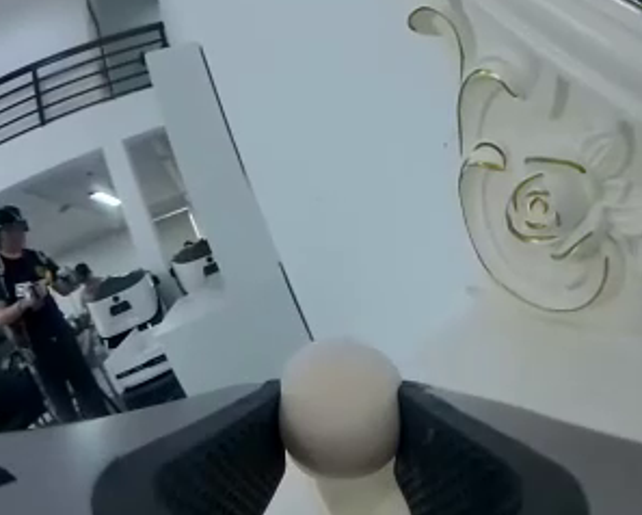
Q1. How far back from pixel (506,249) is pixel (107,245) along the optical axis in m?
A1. 3.68 m

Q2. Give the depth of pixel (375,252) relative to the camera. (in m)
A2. 0.53 m

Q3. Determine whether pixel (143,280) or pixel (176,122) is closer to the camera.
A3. pixel (176,122)

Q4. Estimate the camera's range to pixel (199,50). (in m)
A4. 1.27 m

